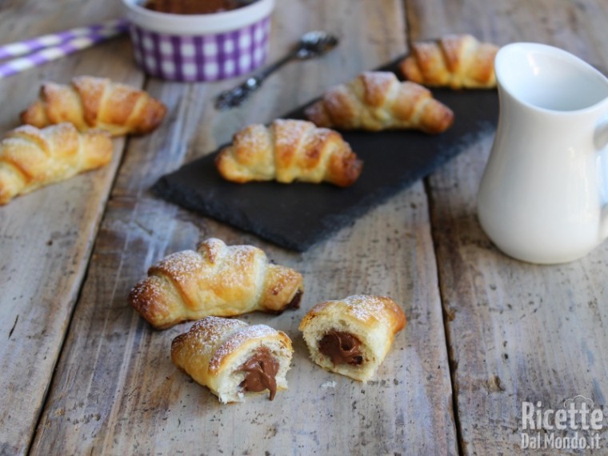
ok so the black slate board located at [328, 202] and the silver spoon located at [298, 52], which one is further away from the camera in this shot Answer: The silver spoon
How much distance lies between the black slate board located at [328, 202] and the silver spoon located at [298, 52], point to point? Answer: 173 mm
